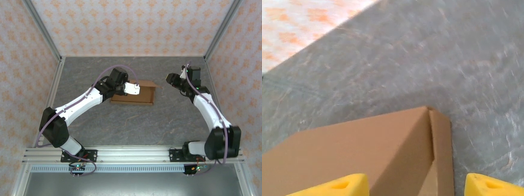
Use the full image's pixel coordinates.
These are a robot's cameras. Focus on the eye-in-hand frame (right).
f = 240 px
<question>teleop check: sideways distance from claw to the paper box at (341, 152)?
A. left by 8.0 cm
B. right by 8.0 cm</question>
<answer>A</answer>
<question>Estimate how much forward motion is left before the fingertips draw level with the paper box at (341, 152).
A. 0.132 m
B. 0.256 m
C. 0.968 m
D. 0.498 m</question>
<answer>A</answer>
